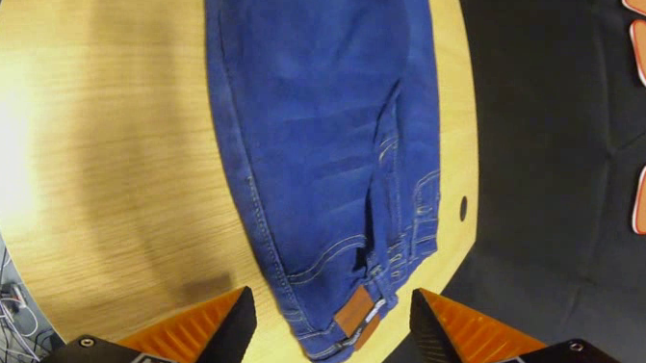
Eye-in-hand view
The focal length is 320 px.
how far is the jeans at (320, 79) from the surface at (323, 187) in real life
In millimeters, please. 81 mm
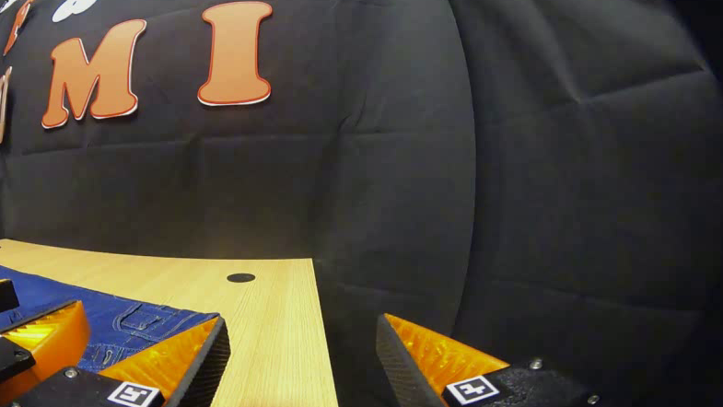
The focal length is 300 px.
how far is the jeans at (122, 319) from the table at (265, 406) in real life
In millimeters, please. 239 mm
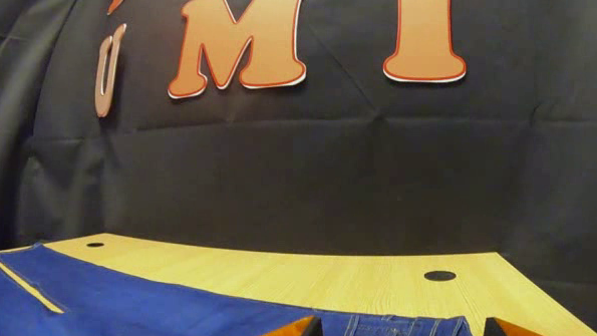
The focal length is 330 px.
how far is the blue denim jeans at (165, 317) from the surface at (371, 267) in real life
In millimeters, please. 408 mm
